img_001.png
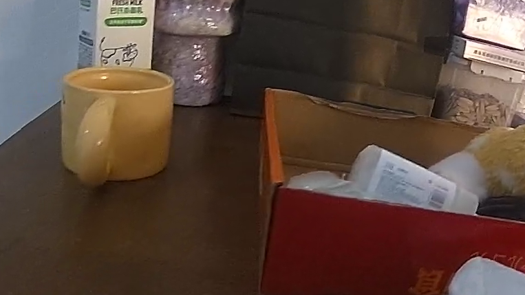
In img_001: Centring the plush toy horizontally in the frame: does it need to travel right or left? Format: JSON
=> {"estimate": "left"}
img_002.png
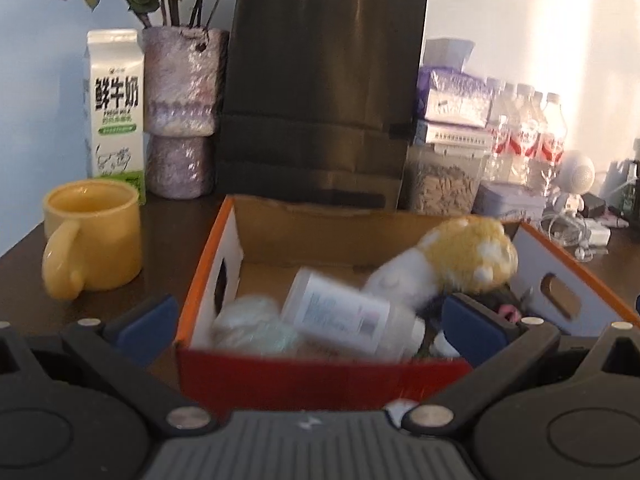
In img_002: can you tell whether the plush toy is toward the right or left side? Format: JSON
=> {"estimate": "right"}
